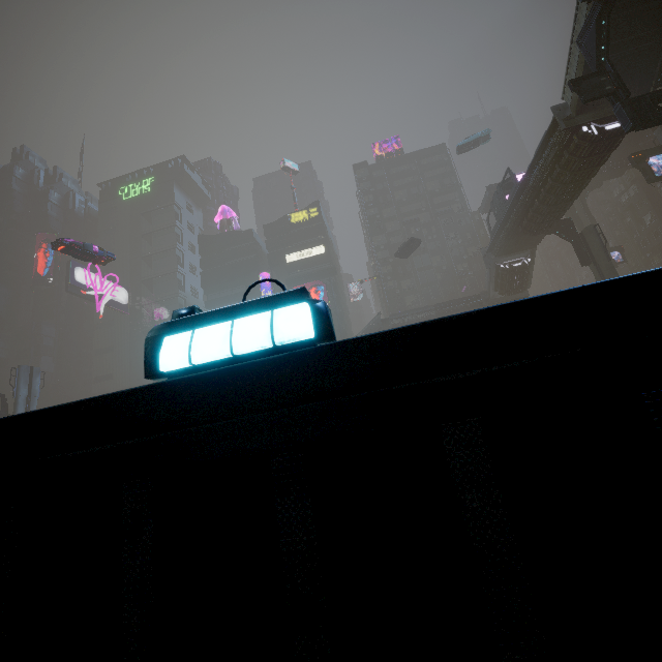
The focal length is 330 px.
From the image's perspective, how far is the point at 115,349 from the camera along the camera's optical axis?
7069cm

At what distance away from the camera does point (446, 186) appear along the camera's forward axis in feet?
199

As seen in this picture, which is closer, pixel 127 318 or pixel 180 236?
pixel 127 318

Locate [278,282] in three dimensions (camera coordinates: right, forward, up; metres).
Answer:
(-0.37, 2.34, 0.34)

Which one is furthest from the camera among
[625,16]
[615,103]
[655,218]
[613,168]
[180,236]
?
[180,236]

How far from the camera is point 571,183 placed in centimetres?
2444

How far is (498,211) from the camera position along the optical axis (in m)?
33.1

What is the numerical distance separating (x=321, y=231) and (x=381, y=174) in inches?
646

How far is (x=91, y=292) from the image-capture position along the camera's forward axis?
63.8 metres

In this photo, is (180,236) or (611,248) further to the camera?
(180,236)

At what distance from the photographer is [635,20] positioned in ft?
57.8

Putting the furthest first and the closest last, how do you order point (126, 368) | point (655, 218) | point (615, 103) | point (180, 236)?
1. point (180, 236)
2. point (126, 368)
3. point (655, 218)
4. point (615, 103)

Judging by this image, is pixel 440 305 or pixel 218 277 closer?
pixel 440 305

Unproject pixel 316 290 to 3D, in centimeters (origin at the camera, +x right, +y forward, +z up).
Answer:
(-263, 5797, 716)

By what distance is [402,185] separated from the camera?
6256 cm

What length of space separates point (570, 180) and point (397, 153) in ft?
160

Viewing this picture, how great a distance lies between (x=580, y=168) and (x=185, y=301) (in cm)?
7064

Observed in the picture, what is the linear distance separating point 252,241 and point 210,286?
40.4ft

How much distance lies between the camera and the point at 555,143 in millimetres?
22531

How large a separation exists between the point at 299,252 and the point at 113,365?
46216mm

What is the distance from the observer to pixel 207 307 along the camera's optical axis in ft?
212

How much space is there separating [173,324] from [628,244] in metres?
86.8

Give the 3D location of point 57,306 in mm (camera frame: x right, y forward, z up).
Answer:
(-62974, 76188, 5595)
